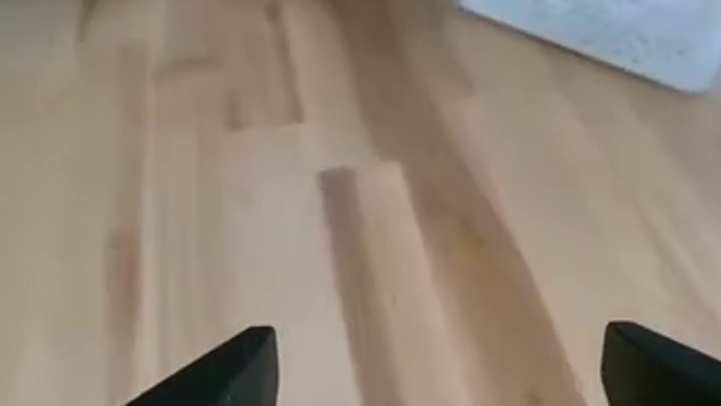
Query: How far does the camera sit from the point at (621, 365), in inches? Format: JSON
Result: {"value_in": 3.8}
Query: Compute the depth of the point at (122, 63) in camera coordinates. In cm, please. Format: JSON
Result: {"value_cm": 41.9}
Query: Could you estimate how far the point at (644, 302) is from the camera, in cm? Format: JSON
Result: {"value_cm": 29.6}
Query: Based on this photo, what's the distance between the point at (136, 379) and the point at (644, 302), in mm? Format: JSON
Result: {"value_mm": 221}
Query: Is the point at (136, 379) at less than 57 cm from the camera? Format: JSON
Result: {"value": true}
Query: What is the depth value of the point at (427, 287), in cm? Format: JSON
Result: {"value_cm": 30.4}
